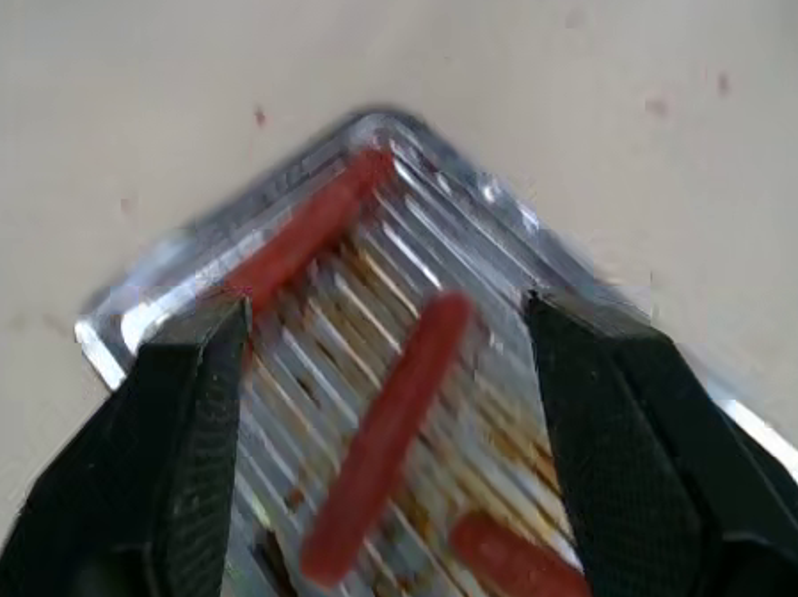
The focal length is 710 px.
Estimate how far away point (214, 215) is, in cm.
23.9
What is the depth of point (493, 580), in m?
0.182
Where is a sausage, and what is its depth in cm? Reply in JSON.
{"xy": [381, 446], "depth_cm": 19.5}
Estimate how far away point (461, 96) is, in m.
0.265
